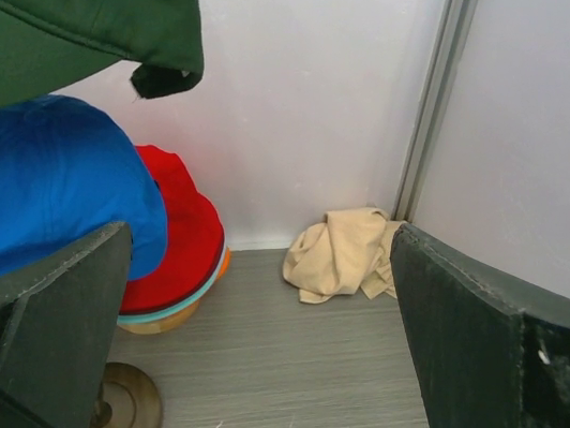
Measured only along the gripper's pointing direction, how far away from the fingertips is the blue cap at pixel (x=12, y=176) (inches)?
4.2 in from the fingertips.

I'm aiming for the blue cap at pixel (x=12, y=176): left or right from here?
Looks like left.

